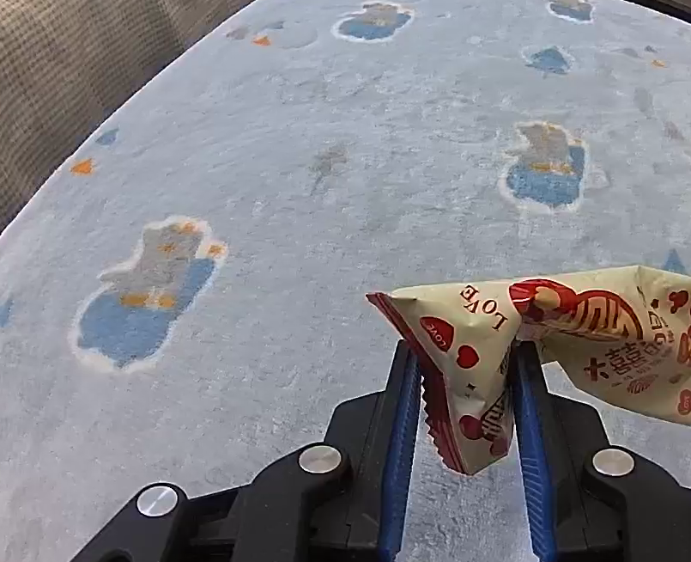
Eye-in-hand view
[request] Quick one: depth of the point at (543, 521)?
Options: 42 millimetres | 26 millimetres | 108 millimetres | 67 millimetres
[reply] 67 millimetres
[request] I want to know how far the point at (378, 490) is from the point at (659, 372).
Options: 89 millimetres | 42 millimetres
[reply] 89 millimetres
[request] The point at (659, 372) or the point at (439, 115): which one is nearer the camera?
Options: the point at (439, 115) | the point at (659, 372)
[reply] the point at (659, 372)
[request] From where this photo was taken, how far away is the point at (254, 22)?
Options: 268 millimetres | 183 millimetres | 393 millimetres | 576 millimetres
[reply] 393 millimetres
[request] Give the depth of the point at (378, 490) relative to the camera.
Options: 49 millimetres | 32 millimetres | 76 millimetres
[reply] 76 millimetres
[request] Compute the depth of the point at (516, 191) in camera coordinates.
Options: 477 millimetres | 272 millimetres
[reply] 272 millimetres
